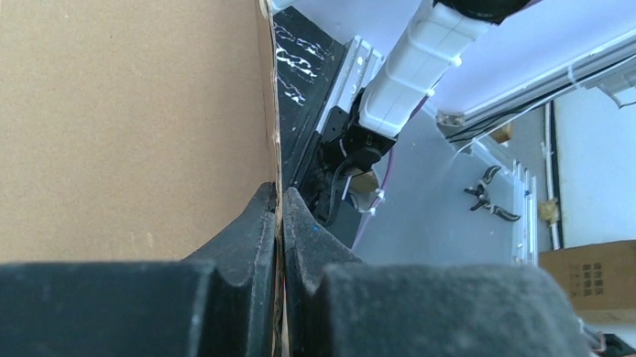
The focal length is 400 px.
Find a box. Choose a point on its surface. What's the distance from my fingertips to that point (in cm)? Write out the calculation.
Where the fingertips would meet: pixel (278, 193), depth ≈ 14.9 cm
Box: pixel (619, 283), depth ≈ 156.5 cm
Forward = object depth − fingertip depth = 156.5 − 14.9 = 141.6 cm
Right of the fingertips ≈ 134.3 cm
Down from the fingertips ≈ 53.3 cm
Straight-line distance = √(forward² + right² + down²) = √(141.6² + 134.3² + 53.3²) = 202.3 cm
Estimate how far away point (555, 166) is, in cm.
281.1
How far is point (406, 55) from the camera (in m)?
0.402
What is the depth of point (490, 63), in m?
0.733
